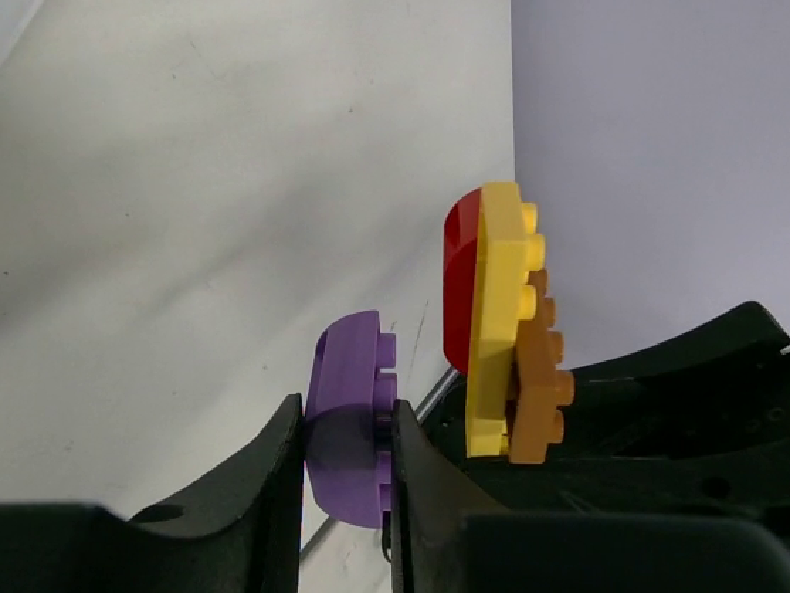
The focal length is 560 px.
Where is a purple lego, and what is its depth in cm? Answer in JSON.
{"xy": [351, 416], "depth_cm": 13.2}
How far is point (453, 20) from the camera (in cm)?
41.8
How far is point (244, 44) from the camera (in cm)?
25.4
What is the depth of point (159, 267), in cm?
23.7
